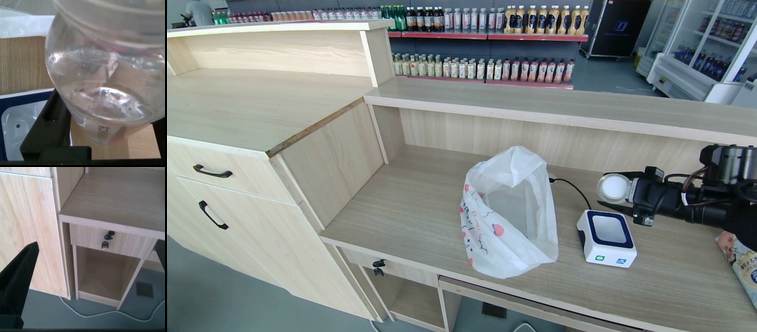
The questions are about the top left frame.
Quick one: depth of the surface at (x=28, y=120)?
Approximately 19.6 cm
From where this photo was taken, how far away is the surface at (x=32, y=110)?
Approximately 20.0 cm
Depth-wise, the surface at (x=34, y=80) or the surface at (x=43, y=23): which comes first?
The surface at (x=43, y=23)
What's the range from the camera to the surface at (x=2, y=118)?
Approximately 17.7 cm
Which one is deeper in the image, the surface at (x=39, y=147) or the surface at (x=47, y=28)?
The surface at (x=47, y=28)
